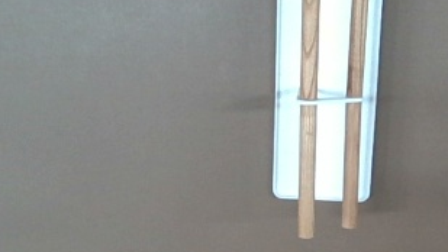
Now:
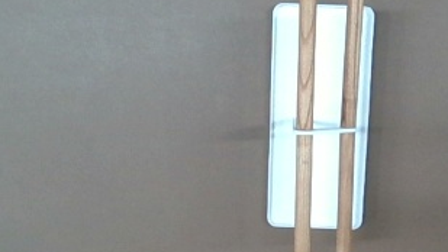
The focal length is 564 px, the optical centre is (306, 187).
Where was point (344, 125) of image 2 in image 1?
[350, 94]
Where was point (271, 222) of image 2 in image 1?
[277, 194]
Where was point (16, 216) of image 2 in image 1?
[21, 187]
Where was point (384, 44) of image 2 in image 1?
[394, 9]
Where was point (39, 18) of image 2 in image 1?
out of view
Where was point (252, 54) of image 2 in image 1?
[257, 20]
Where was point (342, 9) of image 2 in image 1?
out of view
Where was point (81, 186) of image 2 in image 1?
[85, 156]
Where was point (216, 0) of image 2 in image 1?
out of view
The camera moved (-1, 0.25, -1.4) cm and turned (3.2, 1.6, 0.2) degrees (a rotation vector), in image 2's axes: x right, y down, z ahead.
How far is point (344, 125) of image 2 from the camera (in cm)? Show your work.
Match in image 1: (350, 94)
Lens distortion: small
Without the rotation = (350, 94) rotated by (-3.2, -1.6, -0.2) degrees = (334, 126)
Parallax in x = 334 - 344 = -10 px
Pixels from centre = 334 - 306 = 28 px
Depth = (focal length * move right - pixels from centre * move ahead) / parallax = (564 * (-1) - 28 * (-1.4)) / (-10) = (-564 - (-39.2)) / (-10) = -524.8 / (-10) = 52.5 cm
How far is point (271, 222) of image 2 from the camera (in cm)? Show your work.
Match in image 1: (277, 194)
Lens distortion: small
Without the rotation = (277, 194) rotated by (-3.2, -1.6, -0.2) degrees = (261, 226)
Parallax in x = 261 - 271 = -10 px
Pixels from centre = 261 - 306 = -45 px
Depth = (focal length * move right - pixels from centre * move ahead) / parallax = (564 * (-1) - (-45) * (-1.4)) / (-10) = (-564 - 63) / (-10) = -627 / (-10) = 62.7 cm
